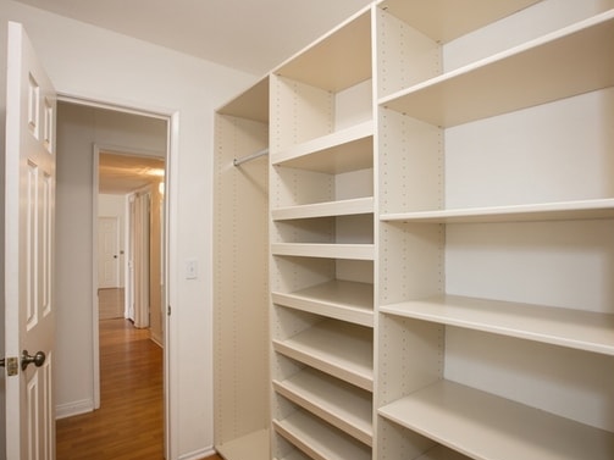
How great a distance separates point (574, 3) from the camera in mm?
1124

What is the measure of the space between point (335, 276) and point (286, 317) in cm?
41

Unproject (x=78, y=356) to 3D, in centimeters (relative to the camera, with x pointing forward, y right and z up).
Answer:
(275, -192, -107)

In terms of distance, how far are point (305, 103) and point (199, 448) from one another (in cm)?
218

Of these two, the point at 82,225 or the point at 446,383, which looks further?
the point at 82,225

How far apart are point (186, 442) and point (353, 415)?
1315 mm

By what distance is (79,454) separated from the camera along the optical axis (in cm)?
213

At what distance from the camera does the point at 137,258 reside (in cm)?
543

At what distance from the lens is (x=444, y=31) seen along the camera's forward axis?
1.35 metres

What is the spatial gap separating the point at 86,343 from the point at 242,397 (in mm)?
1539

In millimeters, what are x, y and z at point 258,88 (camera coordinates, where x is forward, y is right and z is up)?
(1871, -269, 765)

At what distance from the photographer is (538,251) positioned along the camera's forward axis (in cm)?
116

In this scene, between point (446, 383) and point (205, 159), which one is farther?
point (205, 159)

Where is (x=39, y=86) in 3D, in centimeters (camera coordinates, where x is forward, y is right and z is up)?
(134, -107, 57)

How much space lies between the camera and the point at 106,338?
469 centimetres

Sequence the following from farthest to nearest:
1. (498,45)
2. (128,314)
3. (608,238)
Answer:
(128,314)
(498,45)
(608,238)

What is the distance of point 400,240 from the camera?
1237 millimetres

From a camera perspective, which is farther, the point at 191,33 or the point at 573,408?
the point at 191,33

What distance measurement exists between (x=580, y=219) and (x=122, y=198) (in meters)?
8.99

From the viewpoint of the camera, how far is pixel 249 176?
7.79 feet

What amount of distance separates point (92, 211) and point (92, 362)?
4.24 feet

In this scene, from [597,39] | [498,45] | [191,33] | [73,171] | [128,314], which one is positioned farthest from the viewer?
[128,314]

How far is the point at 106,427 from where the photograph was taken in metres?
2.47
